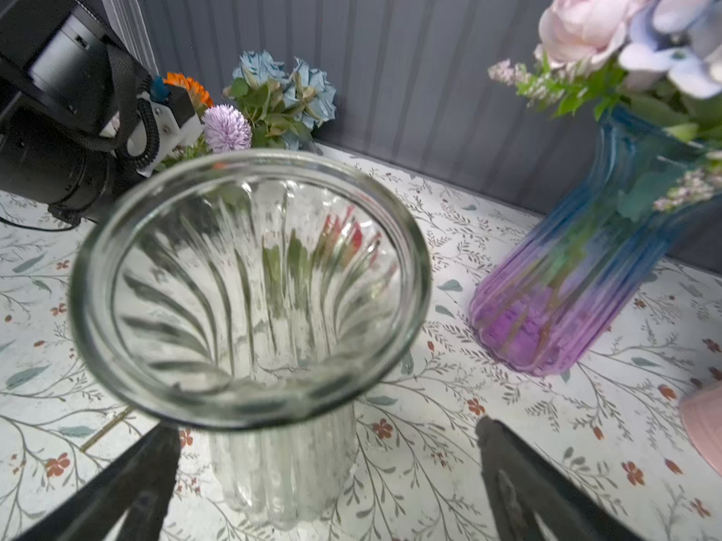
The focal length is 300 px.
How far is the point at (x=440, y=265) from me, looking through this camera in centimeters? Roughly is fine. Leave out the unit.

40

the depth at the point at (x=17, y=272) in centimeters? Roughly is fine. Leave out the unit.

30

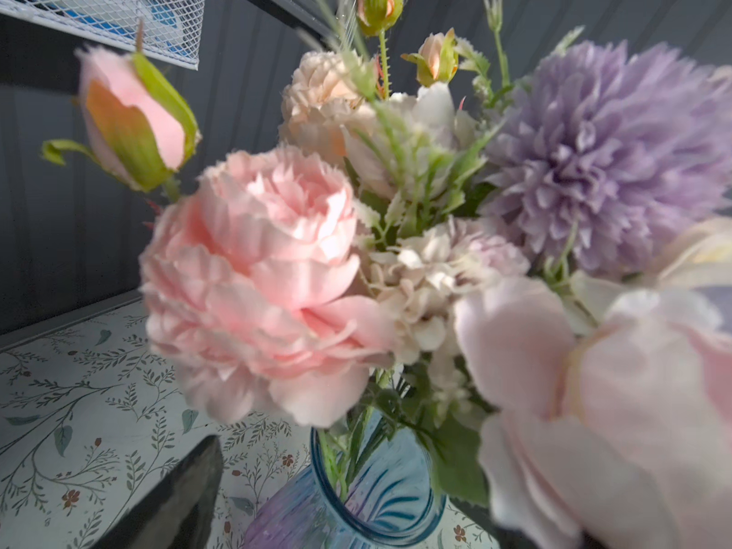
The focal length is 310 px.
How far is the point at (x=162, y=466) from me, looking through this camera in centimeters? Roughly is fine. Leave out the unit.

33

the depth at the point at (x=635, y=202) in centimeters? Roughly is fine. Leave out the unit.

8

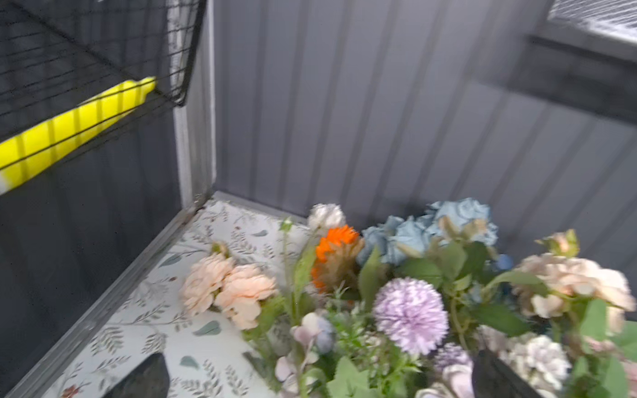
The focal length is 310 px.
How far is the yellow marker near (x=62, y=137) from me, looking through this camera in centimeters? Roughly is fine. Leave out the unit.

14

the depth at the point at (x=187, y=122) in centimeters? Roughly is fine. Leave out the unit.

49

